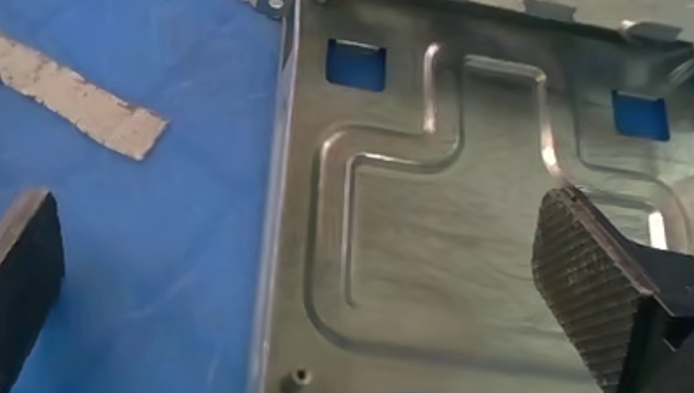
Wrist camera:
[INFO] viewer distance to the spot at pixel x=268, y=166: 203 mm
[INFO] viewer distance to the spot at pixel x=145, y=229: 190 mm
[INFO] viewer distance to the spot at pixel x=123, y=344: 180 mm
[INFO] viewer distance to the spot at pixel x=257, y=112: 210 mm
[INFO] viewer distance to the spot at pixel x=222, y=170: 201 mm
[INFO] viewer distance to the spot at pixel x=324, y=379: 179 mm
